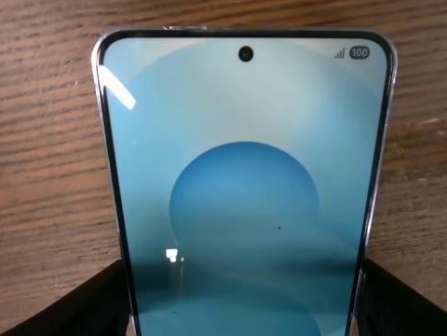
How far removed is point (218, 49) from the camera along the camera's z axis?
0.069m

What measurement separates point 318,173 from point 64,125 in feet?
0.228

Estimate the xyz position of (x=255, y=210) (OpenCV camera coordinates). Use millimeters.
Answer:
(9, 11, 81)

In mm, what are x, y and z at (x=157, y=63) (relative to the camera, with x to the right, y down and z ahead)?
(-15, -24, 70)

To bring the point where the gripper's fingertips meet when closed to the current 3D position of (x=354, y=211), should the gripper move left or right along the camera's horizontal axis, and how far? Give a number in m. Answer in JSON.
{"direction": "right", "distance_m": 0.032}

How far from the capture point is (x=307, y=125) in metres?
0.073

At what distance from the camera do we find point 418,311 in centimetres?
5.9

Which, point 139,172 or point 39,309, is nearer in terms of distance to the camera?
point 139,172

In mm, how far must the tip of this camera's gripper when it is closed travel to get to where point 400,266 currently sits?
53

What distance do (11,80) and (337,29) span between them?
0.084 metres

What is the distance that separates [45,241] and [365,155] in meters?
0.098

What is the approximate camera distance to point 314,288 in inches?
3.51

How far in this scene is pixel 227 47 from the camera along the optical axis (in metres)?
0.069

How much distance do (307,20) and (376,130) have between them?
0.108 feet

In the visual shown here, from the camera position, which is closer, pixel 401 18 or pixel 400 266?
pixel 401 18

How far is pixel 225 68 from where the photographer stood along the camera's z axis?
0.227 feet

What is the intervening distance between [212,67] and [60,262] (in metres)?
0.078

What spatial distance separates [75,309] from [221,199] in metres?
0.041

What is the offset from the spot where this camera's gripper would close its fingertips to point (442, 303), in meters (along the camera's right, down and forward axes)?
(0.072, 0.014, 0.005)

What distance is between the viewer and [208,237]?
0.084 metres

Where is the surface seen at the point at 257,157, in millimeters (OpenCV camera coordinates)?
(9, -3, 77)

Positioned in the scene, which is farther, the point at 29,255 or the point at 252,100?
the point at 29,255

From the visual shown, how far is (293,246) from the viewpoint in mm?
85

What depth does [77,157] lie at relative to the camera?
8.7 centimetres
